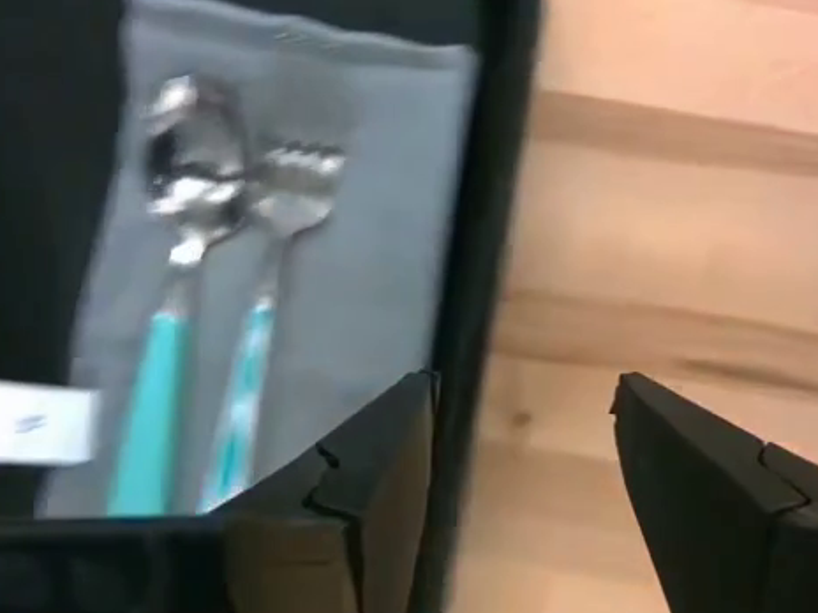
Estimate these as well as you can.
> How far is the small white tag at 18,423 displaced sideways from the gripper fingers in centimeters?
left 16.4 centimetres
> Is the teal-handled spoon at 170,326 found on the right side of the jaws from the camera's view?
nope
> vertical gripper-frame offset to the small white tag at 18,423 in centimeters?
down 4.6 centimetres
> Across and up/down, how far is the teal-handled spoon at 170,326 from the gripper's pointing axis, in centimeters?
left 12.3 centimetres, then down 2.3 centimetres
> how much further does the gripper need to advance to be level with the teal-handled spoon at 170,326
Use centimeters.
9.5 centimetres
